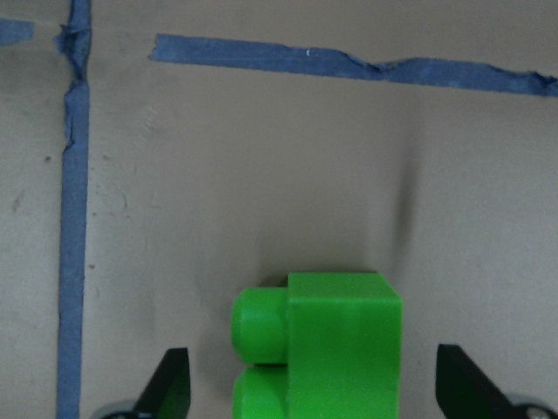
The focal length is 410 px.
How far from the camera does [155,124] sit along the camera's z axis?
0.158 m

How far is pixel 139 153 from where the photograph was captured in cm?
16.0

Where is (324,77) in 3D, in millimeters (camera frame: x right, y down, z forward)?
(17, -51, 155)

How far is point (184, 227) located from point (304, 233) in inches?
1.91

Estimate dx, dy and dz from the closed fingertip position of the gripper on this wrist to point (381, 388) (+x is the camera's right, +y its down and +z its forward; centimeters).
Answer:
(2.1, 0.1, -2.7)

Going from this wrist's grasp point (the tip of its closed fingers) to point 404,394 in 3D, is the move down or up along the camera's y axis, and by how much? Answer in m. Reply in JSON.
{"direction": "down", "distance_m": 0.021}

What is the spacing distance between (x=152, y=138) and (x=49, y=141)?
0.041 m

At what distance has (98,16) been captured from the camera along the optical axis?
0.154m

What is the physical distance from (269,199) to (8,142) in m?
0.106

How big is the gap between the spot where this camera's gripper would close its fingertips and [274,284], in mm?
31

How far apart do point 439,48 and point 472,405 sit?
12.3 centimetres

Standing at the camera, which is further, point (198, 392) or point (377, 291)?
point (198, 392)

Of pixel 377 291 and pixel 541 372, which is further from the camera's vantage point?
pixel 541 372

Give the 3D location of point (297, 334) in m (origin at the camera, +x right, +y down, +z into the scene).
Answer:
(0.005, 0.041, 0.131)

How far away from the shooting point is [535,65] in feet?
0.505

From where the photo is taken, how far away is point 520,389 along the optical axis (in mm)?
171

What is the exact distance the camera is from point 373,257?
16.4 cm

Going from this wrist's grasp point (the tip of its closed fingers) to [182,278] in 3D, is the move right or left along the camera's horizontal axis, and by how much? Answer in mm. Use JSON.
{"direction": "left", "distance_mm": 52}

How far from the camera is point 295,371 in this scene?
0.436 ft

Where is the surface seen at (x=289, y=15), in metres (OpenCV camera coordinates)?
(0.003, -0.073, 0.153)

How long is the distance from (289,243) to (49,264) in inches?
3.90

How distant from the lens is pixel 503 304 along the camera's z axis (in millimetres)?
166

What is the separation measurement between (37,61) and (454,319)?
19.5 cm

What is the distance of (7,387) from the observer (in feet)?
0.572
